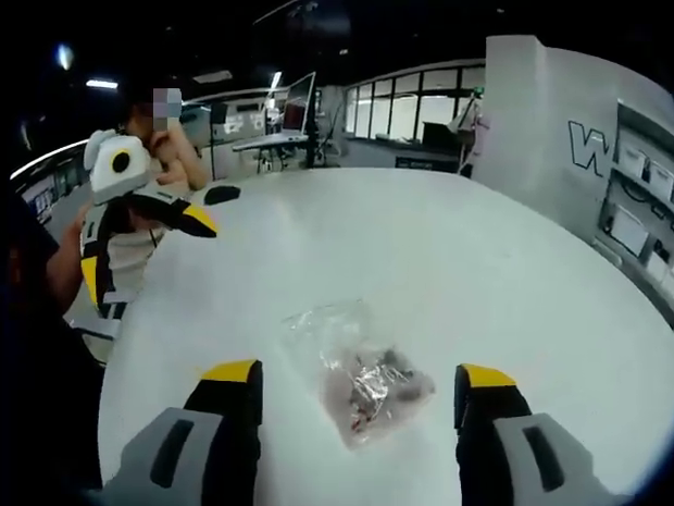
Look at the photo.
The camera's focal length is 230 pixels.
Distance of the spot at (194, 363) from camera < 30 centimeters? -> Yes.
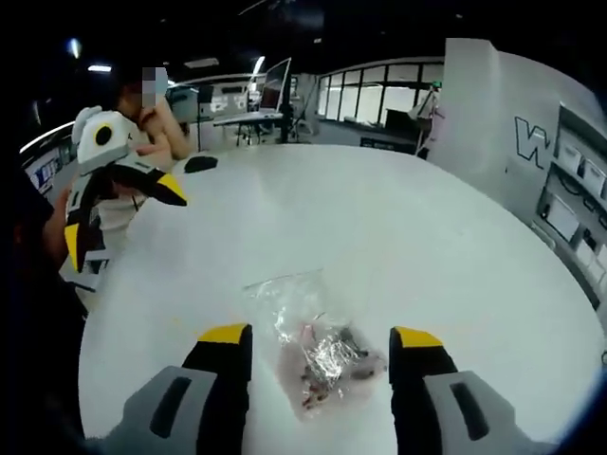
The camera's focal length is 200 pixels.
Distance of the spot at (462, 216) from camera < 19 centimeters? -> No.
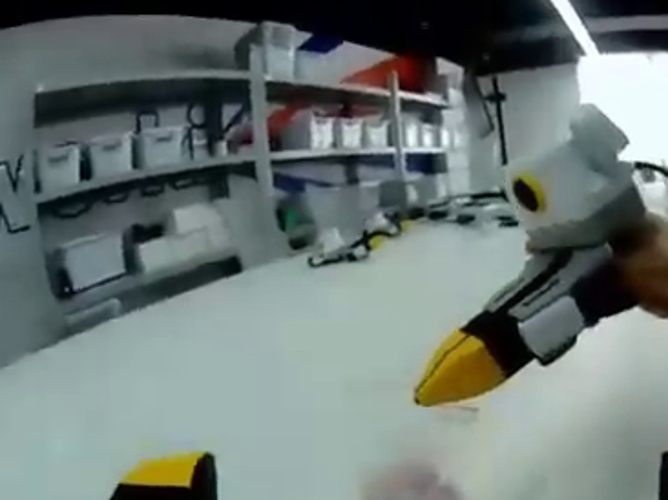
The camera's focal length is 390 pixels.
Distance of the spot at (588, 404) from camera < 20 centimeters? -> No.
